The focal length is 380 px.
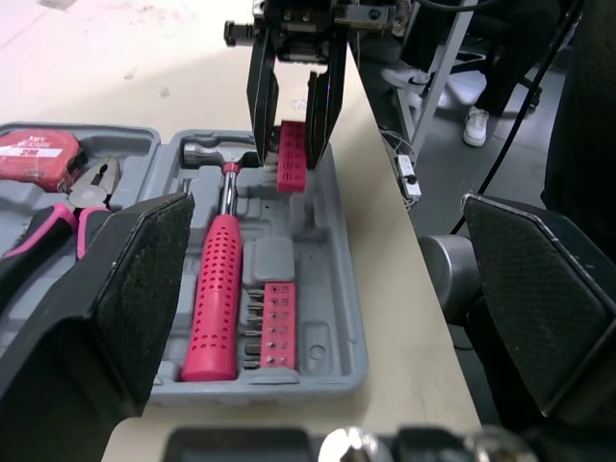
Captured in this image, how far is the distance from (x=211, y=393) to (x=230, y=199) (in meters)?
0.123

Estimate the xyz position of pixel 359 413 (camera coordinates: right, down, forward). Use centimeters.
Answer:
(2.1, 7.6, 15.7)

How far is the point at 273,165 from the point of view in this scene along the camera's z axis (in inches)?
9.79

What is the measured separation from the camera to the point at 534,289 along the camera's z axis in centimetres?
7.0

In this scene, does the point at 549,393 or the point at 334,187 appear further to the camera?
the point at 334,187

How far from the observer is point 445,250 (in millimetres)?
365

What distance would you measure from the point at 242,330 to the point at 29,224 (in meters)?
0.151

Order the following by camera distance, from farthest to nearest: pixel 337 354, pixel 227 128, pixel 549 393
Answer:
1. pixel 227 128
2. pixel 337 354
3. pixel 549 393

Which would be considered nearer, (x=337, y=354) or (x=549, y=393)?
(x=549, y=393)

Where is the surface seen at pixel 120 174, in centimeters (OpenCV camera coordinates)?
(-13.0, -3.9, 26.1)

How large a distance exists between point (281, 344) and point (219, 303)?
0.037 m

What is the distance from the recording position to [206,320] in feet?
0.572

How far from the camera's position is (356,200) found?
260mm

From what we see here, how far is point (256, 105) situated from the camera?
0.704 feet

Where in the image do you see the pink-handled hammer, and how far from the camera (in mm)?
(217, 290), 185 mm

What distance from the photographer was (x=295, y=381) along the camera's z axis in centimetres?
15.4

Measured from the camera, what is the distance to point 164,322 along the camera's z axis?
0.079 metres

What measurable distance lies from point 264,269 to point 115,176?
0.424ft
